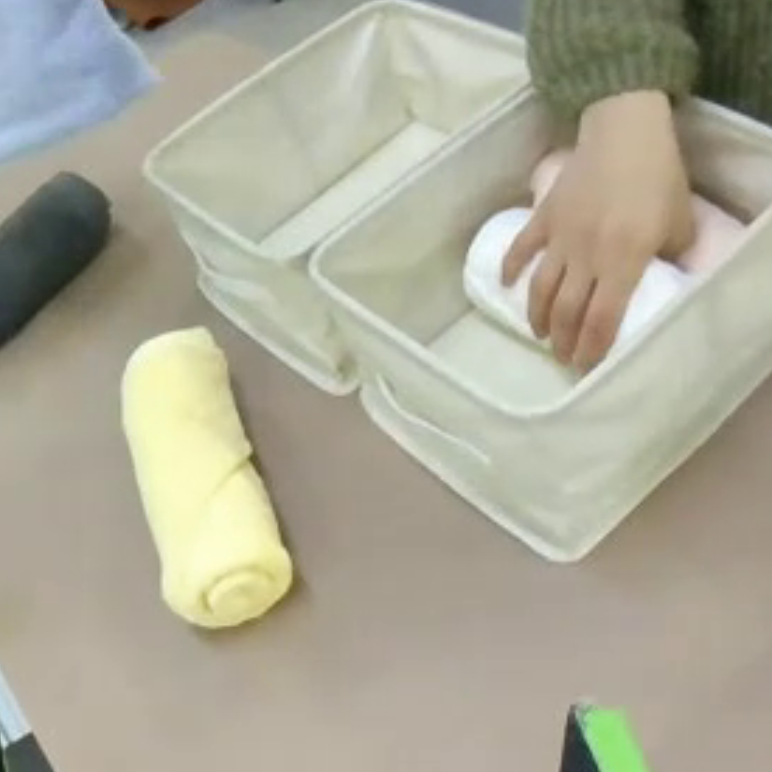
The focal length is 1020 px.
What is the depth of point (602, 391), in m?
0.521
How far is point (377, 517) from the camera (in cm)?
69.1
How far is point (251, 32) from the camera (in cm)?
295.0
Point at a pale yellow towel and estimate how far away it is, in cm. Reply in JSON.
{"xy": [225, 568], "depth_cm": 62.6}
